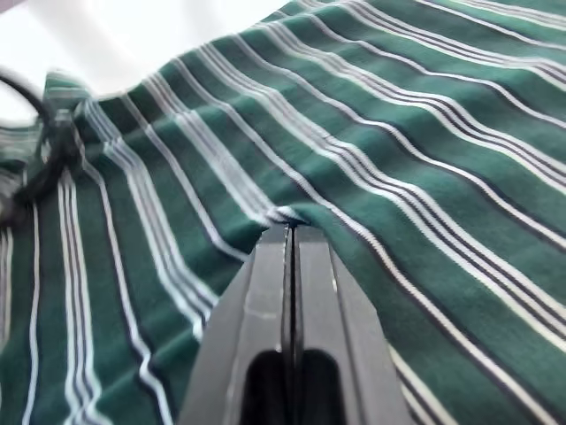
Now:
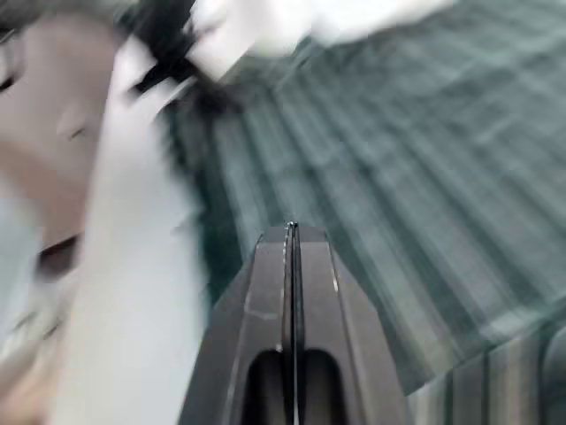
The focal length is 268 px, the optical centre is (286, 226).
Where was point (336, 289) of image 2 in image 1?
on the gripper
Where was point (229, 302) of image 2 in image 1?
on the gripper
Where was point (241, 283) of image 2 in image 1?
on the gripper
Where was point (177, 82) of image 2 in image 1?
out of view
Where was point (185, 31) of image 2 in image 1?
out of view
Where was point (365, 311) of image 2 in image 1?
on the gripper
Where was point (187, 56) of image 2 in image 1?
out of view
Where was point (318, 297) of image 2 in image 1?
on the gripper
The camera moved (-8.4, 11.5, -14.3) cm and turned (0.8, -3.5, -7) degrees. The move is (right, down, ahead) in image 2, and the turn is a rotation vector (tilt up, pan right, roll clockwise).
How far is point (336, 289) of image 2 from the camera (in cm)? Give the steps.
Same point in image 1: it moves with the camera, so can't triangulate
Depth ~ 6.3 cm
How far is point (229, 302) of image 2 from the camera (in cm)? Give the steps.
Same point in image 1: it moves with the camera, so can't triangulate
Depth ~ 6.1 cm
